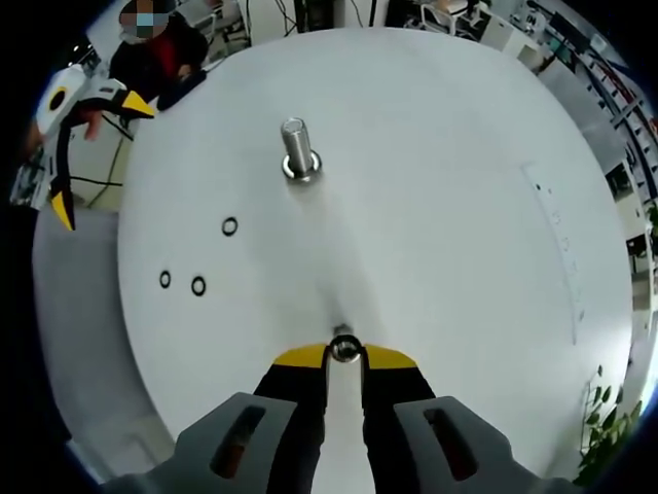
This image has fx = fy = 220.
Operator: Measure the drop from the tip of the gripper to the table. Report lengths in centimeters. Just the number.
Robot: 4.3
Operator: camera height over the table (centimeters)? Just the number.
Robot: 17.9
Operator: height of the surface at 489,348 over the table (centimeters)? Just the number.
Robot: 0.0
